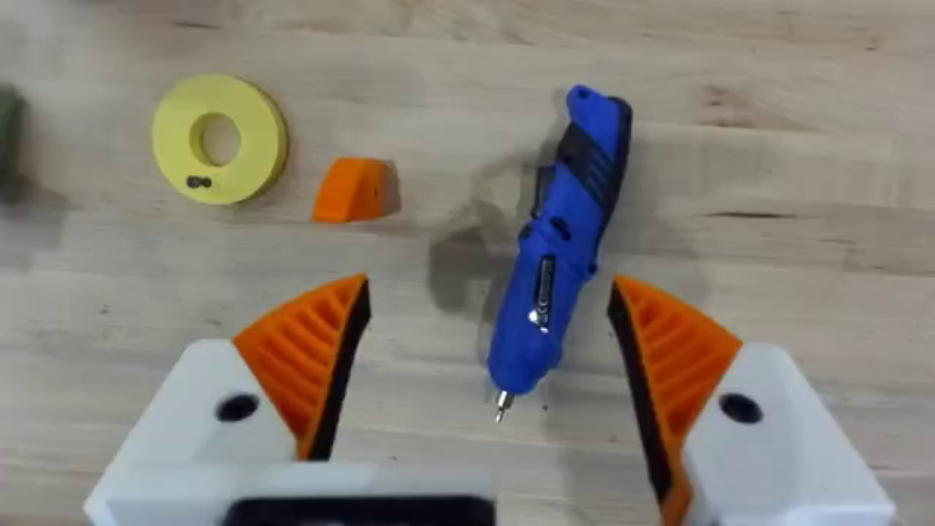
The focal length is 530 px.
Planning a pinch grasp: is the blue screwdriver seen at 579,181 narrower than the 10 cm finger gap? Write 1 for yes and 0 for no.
1
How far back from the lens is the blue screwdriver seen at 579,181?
33.7 cm or so.
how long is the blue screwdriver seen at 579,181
close to 20.1 cm
